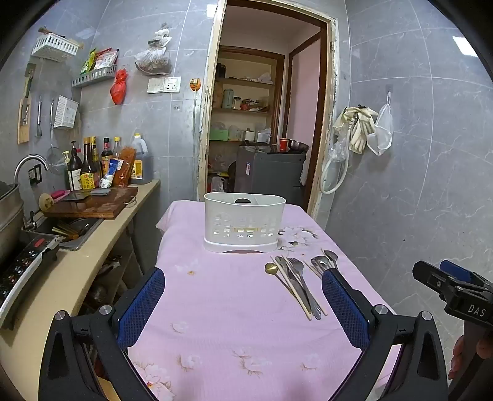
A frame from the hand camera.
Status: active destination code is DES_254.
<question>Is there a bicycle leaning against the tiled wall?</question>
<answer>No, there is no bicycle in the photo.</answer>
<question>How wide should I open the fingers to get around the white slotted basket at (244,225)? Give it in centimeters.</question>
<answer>17.9</answer>
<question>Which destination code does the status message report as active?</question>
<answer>The active destination code is DES_254.</answer>
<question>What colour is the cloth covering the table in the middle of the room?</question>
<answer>Light pinkish purple</answer>
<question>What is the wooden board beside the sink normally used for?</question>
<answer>It is normally used as a surface for cutting and chopping food.</answer>
